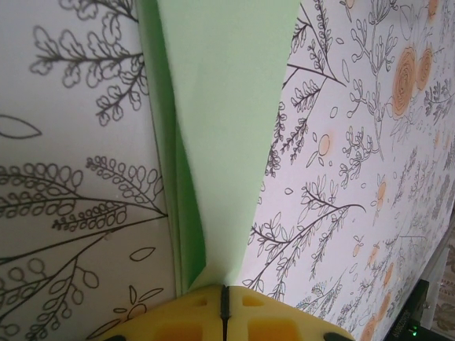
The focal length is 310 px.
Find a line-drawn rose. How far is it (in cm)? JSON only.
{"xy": [405, 78], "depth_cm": 17.9}
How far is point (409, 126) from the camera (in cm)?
20.7
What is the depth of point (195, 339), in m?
0.071
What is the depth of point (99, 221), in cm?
6.2
